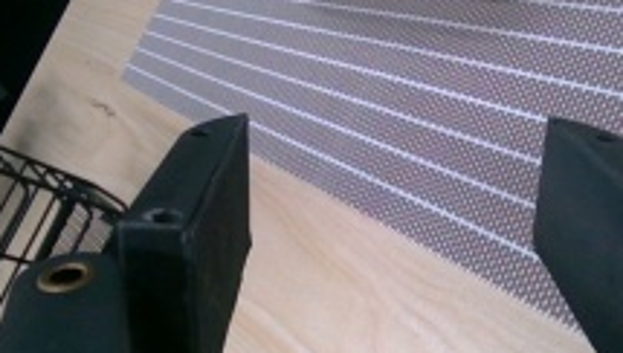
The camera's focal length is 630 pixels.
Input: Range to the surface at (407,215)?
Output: 21.2 cm
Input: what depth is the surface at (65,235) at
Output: 39.6 cm
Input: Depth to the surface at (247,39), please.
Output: 32.3 cm
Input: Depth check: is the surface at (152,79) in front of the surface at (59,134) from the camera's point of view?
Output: Yes
